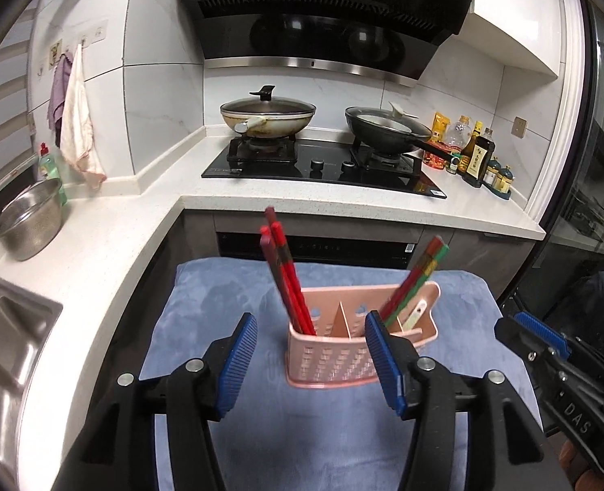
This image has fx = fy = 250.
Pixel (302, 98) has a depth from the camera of 93.8 centimetres.
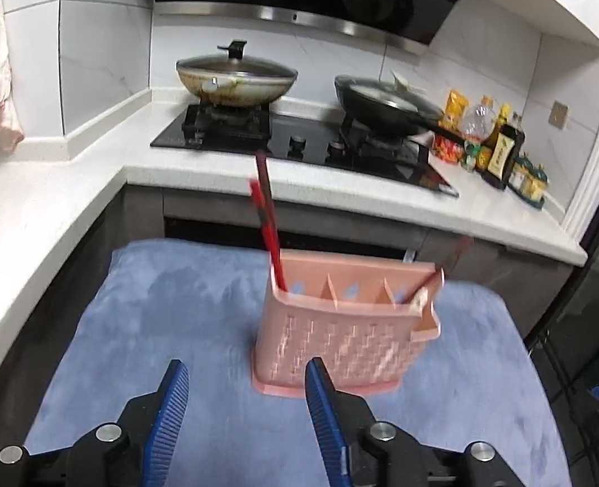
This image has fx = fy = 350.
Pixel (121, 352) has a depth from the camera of 34.1 centimetres.
